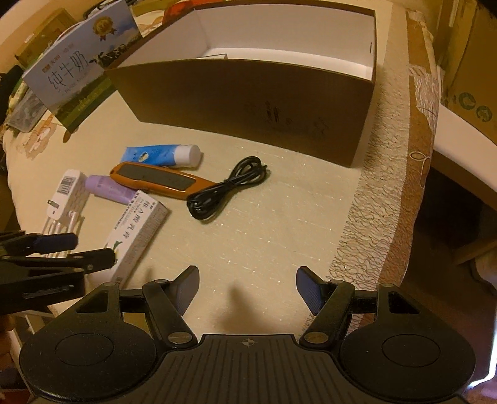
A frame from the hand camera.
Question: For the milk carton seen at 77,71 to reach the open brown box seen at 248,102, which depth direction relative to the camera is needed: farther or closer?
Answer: Closer

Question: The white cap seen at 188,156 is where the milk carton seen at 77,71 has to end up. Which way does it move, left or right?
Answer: Right

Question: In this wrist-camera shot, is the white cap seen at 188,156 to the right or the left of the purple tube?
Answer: Right

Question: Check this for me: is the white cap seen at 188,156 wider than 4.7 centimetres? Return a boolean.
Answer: False

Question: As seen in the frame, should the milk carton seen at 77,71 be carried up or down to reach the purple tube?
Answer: Down

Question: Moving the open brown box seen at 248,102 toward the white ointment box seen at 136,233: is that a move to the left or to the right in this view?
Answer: Left

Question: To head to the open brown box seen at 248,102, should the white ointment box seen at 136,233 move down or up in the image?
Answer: Up

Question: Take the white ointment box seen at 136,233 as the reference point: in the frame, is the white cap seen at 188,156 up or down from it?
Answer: Up

